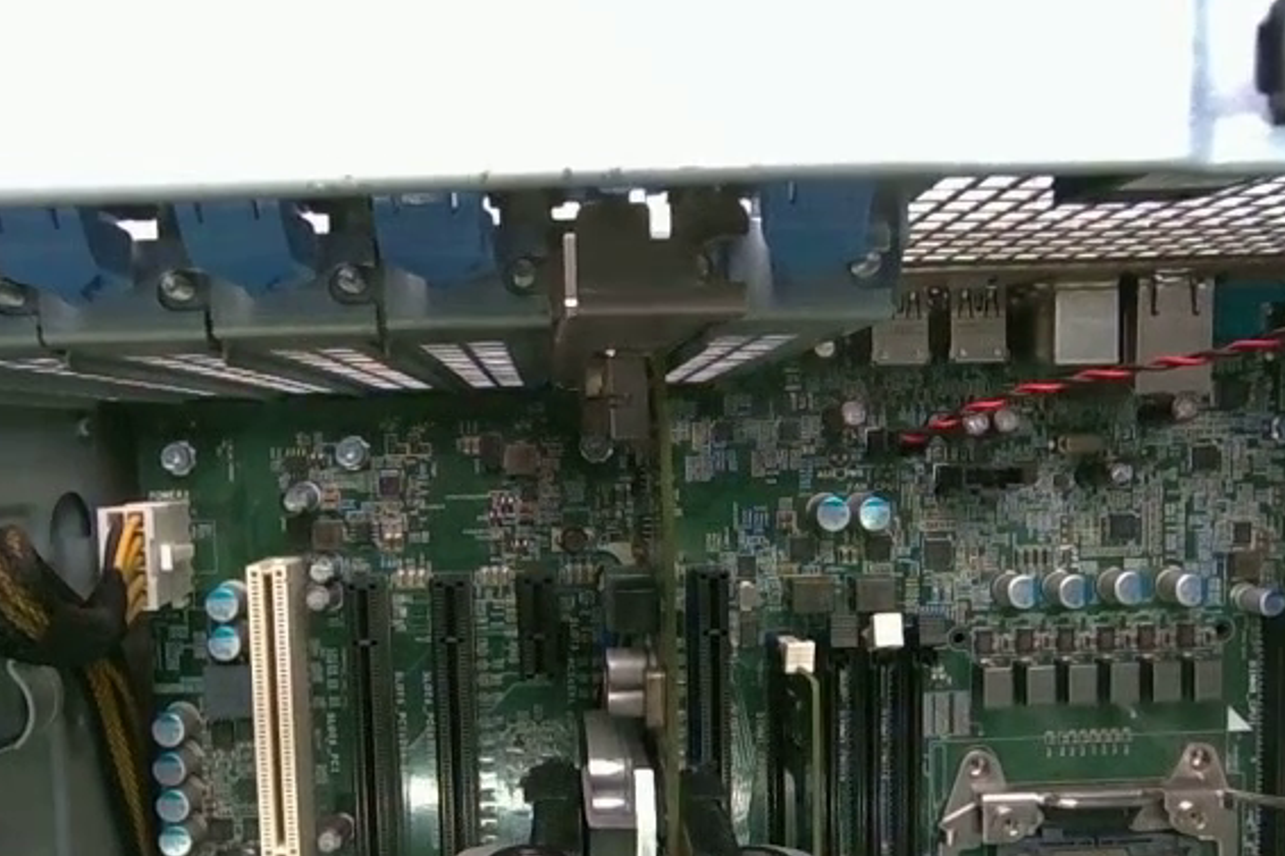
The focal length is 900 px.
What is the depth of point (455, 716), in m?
0.216
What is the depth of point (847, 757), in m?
0.218
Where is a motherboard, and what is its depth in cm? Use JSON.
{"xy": [966, 643], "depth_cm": 21.9}
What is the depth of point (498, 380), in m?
0.182
